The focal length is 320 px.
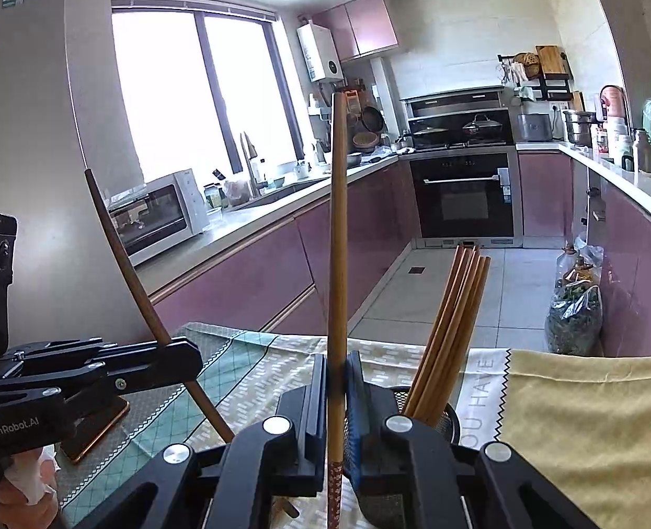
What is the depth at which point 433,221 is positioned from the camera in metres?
2.435

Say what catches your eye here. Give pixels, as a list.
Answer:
- lighter chopstick (339,248)
- plain yellow cloth (619,425)
- black mesh holder (384,511)
- bright window (198,96)

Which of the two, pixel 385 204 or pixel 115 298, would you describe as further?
pixel 385 204

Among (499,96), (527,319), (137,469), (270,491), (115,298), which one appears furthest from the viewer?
(499,96)

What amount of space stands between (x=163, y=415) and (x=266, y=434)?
16.60 inches

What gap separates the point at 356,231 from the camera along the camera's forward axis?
1.810m

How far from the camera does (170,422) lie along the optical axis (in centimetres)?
37.3

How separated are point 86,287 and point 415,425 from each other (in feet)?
2.361

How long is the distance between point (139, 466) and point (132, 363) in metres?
0.317

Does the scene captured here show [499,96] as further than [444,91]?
No

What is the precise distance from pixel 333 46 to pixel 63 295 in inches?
109.58

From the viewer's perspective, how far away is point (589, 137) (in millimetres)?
1305

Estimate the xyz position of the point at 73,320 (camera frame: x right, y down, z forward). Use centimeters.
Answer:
(-53.5, 10.7, 51.9)

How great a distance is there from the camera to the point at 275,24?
205.9cm

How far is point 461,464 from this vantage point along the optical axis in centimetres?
6.2

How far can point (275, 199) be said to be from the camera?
171.4 centimetres

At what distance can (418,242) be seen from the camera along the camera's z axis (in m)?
2.560

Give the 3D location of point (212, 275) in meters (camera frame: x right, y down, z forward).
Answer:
(-0.354, 0.032, 0.960)
